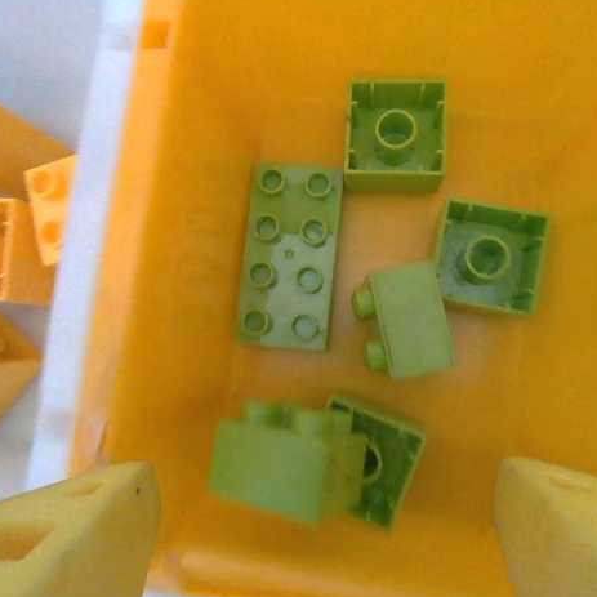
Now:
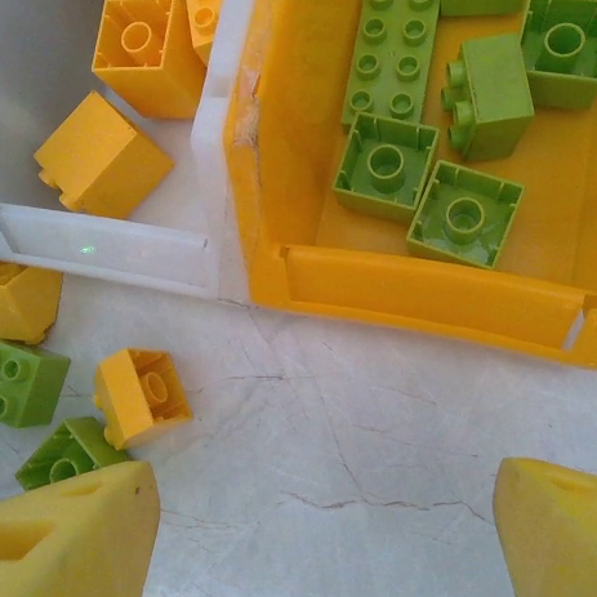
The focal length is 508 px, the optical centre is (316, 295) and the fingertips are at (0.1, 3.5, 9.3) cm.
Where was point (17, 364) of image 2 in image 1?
out of view
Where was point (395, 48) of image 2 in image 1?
[292, 249]
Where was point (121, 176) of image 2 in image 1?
out of view
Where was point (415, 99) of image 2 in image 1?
[320, 320]
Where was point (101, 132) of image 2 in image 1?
out of view
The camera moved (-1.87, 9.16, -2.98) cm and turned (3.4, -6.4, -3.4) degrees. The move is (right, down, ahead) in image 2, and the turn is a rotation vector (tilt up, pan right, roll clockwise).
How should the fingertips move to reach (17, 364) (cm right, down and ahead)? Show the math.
Same point in image 1: out of view, so can't triangulate
Depth by eye: about 21.0 cm
Right of the camera = (x - centre x) * depth / focal length = (17 - 316) * 21.0 / 508 = -12.4 cm
Down from the camera = (y - centre y) * depth / focal length = (364 - 295) * 21.0 / 508 = 2.9 cm
From the fingertips = (right, down, depth) - fingertips = (-12.4, 2.9, 21.0) - (0.1, 3.5, 9.3) = (-12.5, -0.6, 11.7) cm
Would the fingertips close on that exact spot? no
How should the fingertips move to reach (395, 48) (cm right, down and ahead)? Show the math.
Same point in image 1: (292, 249)
Lens distortion: small
Without the rotation = (292, 249) rotated by (-3.4, 6.4, 3.4) degrees = (351, 280)
Disparity in y = 280 - 48 = 232 px
Pixels from centre = 280 - 295 = -15 px
Depth = (focal length * move down - pixels from centre * move ahead) / disparity = (508 * 9.16 - (-15) * (-2.98)) / 232 = (4653.28 - 44.7) / 232 = 4608.58 / 232 = 19.9 cm
Right of the camera = (x - centre x) * depth / focal length = (395 - 316) * 19.9 / 508 = 3.1 cm
Down from the camera = (y - centre y) * depth / focal length = (48 - 295) * 19.9 / 508 = -9.7 cm
From the fingertips = (right, down, depth) - fingertips = (3.1, -9.7, 19.9) - (0.1, 3.5, 9.3) = (3.0, -13.2, 10.6) cm
Would the fingertips close on that exact spot? no
